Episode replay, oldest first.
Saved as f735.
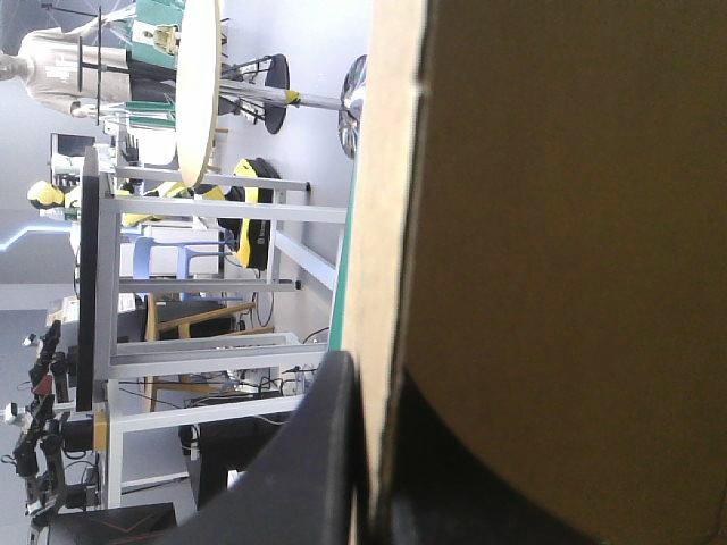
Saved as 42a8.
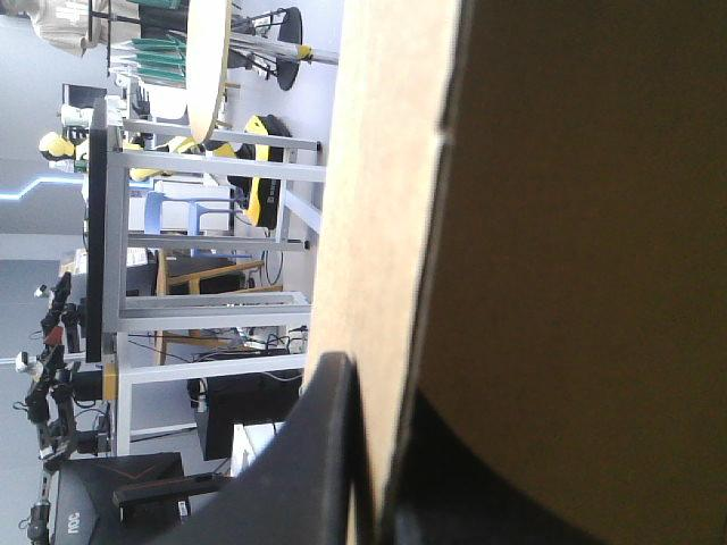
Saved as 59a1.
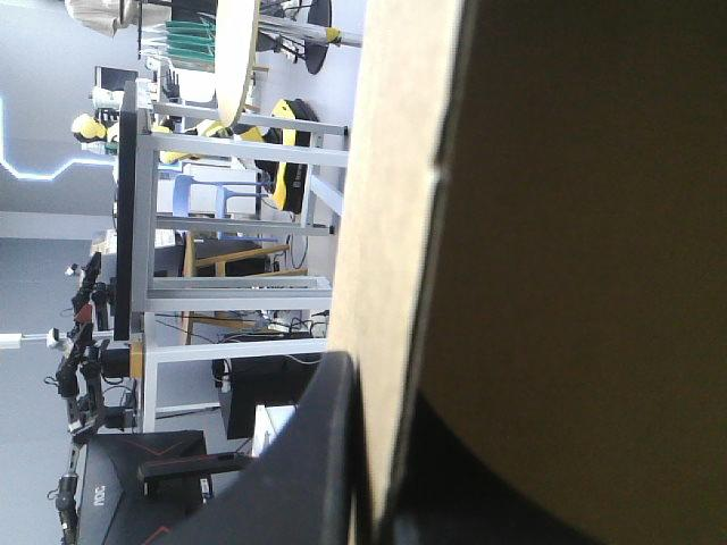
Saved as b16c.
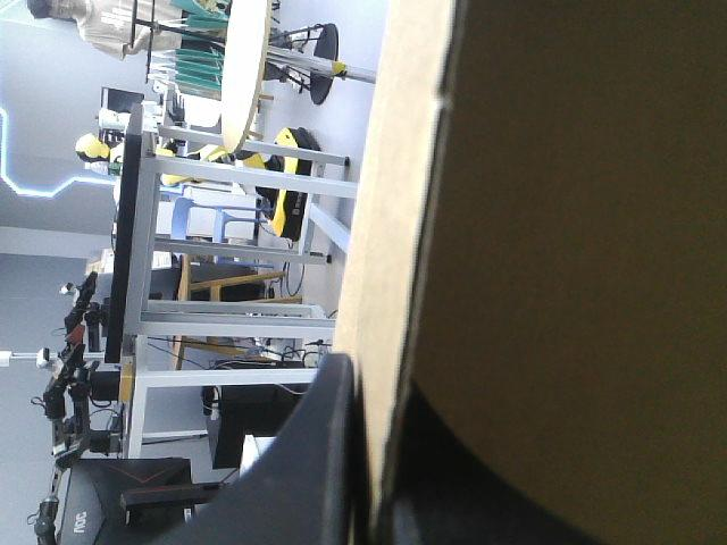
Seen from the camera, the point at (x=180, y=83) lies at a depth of 11 feet.
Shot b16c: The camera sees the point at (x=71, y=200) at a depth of 17 feet.
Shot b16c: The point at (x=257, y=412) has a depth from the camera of 8 feet.
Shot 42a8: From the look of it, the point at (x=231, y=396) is 8 feet from the camera.
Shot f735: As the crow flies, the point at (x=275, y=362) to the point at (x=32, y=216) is 11 feet.
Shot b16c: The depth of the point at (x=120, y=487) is 6 feet.
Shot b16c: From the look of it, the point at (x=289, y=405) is 9 feet from the camera.
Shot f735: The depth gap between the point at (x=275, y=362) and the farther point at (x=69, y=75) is 4 feet.
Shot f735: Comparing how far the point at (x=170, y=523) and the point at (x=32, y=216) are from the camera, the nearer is the point at (x=170, y=523).
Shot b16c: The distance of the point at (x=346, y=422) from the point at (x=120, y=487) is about 7 feet.
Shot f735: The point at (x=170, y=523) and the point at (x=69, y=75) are 9 feet apart.
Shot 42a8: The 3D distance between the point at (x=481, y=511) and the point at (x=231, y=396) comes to 8 feet.
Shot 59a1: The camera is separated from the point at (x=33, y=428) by 11 feet.
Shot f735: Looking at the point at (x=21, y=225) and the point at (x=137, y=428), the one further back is the point at (x=21, y=225).
